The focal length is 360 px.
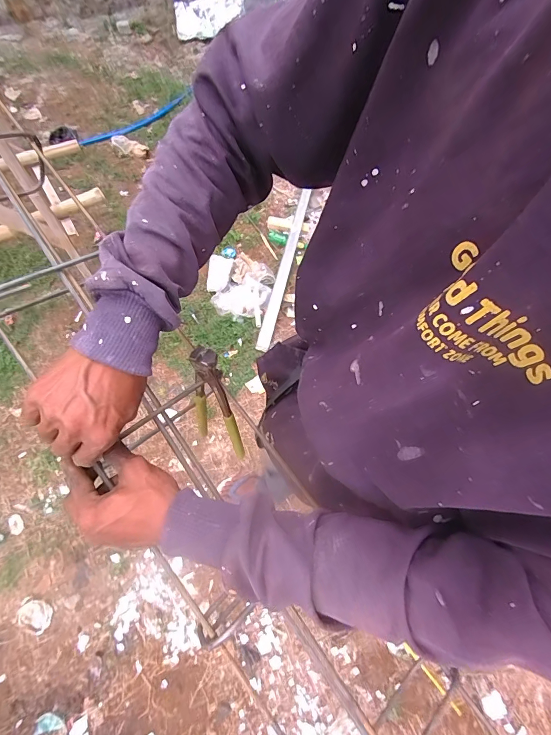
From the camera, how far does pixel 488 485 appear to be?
8.12 inches

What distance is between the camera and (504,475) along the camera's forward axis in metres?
0.20

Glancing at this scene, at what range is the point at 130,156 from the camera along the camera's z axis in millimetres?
2172

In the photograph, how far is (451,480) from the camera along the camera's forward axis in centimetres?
22.8

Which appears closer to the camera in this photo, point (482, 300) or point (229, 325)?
point (482, 300)

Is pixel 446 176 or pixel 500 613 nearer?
pixel 446 176

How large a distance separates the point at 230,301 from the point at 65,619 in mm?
1316

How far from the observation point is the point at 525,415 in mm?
189

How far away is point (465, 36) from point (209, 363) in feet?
1.06

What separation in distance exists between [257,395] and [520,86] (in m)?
1.37

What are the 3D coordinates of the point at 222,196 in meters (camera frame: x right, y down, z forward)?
(-0.047, -0.151, 0.316)

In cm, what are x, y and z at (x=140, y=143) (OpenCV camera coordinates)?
(-83.3, -137.8, 221.0)

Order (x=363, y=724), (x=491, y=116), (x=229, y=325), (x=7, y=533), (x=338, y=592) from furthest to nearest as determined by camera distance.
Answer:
(x=229, y=325)
(x=7, y=533)
(x=363, y=724)
(x=338, y=592)
(x=491, y=116)

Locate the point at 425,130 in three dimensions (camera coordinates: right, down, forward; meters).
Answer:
(0.083, -0.131, 0.199)

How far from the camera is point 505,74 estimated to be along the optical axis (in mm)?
158

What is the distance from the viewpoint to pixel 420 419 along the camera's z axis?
25.4cm

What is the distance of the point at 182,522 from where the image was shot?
304 millimetres

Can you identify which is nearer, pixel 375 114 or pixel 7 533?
pixel 375 114

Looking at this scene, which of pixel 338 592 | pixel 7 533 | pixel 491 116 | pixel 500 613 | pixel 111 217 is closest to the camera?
pixel 491 116

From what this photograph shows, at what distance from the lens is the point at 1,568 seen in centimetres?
108.5

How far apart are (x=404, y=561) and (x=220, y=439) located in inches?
45.97

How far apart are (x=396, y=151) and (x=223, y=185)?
15.1cm

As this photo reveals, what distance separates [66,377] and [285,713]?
1186mm
